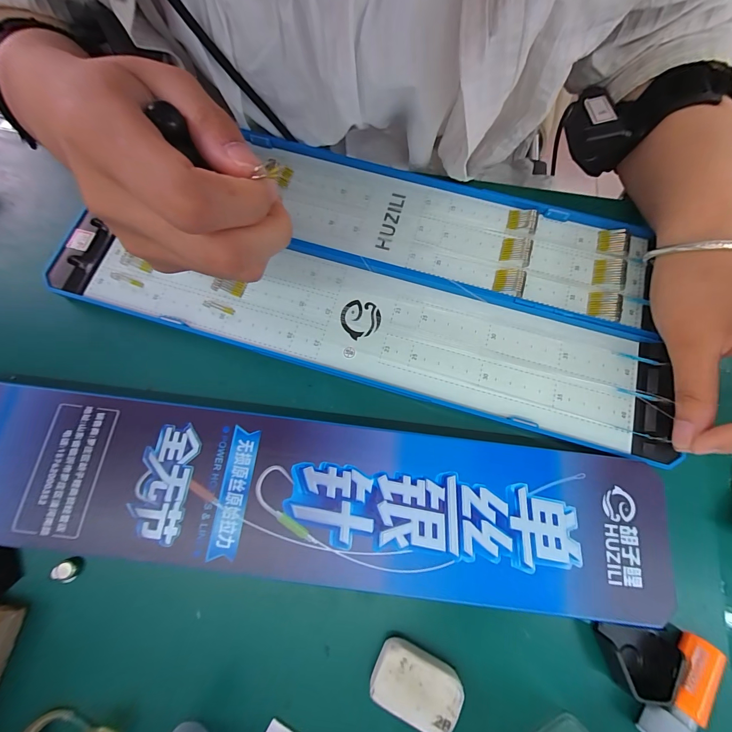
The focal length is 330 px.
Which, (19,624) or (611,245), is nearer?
(19,624)

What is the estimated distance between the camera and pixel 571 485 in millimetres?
196

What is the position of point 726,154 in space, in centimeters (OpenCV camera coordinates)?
(22.9, -13.4, 21.2)

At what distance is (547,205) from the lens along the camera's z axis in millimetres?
261

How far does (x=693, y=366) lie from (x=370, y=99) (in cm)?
25.3

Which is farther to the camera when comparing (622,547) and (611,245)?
(611,245)

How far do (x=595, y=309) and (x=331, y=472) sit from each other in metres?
0.22

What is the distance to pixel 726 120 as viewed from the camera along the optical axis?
0.22 m

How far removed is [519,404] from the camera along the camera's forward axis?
0.23 metres

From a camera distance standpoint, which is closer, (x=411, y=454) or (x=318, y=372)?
(x=411, y=454)

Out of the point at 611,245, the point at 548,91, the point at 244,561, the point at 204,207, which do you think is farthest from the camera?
the point at 611,245

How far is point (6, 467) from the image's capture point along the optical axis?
0.618 ft

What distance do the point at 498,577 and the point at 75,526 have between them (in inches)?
9.16

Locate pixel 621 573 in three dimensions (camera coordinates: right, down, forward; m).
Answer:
(0.142, 0.115, 0.185)

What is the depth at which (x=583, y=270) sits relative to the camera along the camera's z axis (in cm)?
25.4

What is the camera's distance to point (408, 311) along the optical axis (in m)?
0.24

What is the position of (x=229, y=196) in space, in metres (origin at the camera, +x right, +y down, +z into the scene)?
(-0.047, -0.058, 0.114)

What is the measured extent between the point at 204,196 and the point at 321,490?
6.05 inches

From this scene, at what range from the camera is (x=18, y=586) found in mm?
198

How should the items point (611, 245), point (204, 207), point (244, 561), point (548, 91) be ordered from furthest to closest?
1. point (611, 245)
2. point (548, 91)
3. point (244, 561)
4. point (204, 207)

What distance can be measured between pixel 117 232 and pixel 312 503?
6.37 inches

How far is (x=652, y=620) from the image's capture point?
17.8 centimetres

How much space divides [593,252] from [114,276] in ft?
1.18
